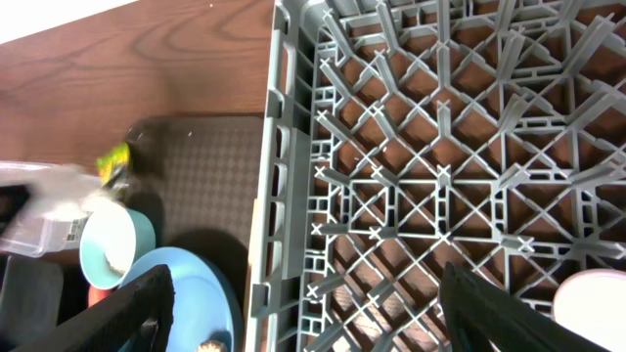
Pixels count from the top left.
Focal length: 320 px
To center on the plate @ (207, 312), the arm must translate left.
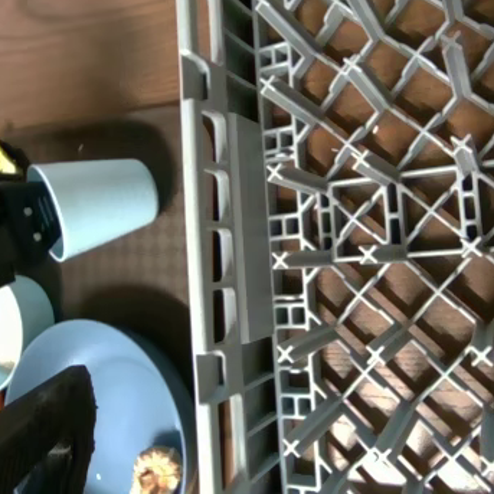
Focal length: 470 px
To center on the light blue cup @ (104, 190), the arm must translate left.
